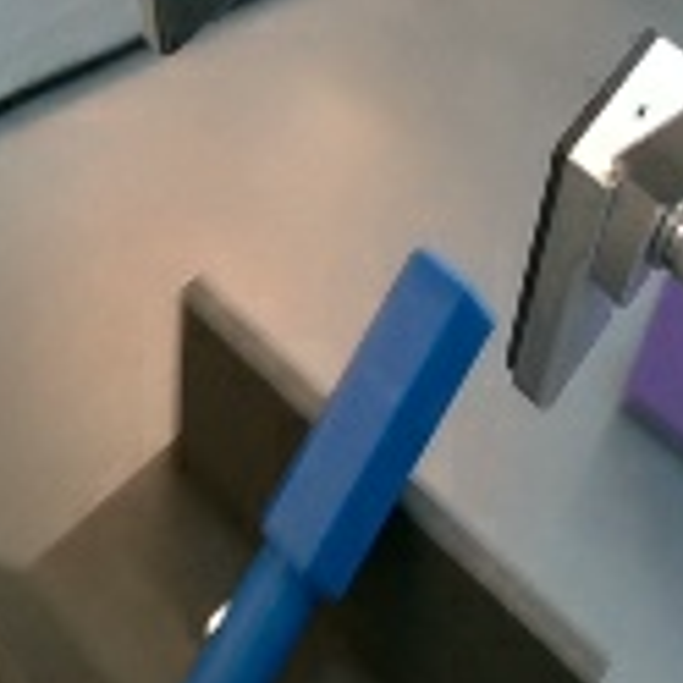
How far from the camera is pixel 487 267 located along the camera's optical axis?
1.087 ft

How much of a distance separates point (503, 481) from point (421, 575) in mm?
82

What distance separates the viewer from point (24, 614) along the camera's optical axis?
0.191 m

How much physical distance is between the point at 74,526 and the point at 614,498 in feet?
0.536

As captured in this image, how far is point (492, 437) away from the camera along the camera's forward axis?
0.278 m

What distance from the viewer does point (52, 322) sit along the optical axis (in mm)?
275

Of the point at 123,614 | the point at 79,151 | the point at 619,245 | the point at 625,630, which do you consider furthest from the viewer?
the point at 79,151

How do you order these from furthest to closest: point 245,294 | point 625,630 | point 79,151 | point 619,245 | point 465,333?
point 79,151 > point 245,294 > point 625,630 > point 465,333 > point 619,245

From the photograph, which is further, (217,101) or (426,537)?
(217,101)

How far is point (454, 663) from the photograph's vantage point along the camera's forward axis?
0.196 meters

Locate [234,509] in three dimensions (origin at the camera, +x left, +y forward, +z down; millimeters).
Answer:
(30, 235, 35)

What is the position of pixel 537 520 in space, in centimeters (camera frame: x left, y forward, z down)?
(-5.9, 26.1, 4.0)

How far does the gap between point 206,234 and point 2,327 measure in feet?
0.257

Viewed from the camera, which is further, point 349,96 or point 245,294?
point 349,96

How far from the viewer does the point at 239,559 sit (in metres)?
0.226

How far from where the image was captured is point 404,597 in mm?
200

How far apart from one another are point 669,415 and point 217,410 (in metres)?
0.152

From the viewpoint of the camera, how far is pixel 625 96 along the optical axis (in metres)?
0.108

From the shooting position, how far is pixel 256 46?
402mm

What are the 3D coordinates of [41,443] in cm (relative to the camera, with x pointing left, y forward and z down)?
(8.7, 24.6, 2.2)

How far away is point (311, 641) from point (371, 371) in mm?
66

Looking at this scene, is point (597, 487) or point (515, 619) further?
point (597, 487)

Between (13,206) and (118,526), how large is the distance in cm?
12.3
